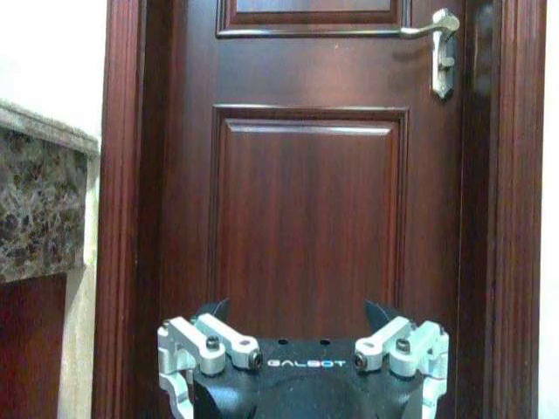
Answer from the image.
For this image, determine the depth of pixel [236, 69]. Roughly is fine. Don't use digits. twenty-six inches
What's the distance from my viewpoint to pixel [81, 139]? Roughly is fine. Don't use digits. twenty-one inches
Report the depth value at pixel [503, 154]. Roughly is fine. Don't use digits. twenty inches
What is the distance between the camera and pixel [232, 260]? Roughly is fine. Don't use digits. twenty-six inches
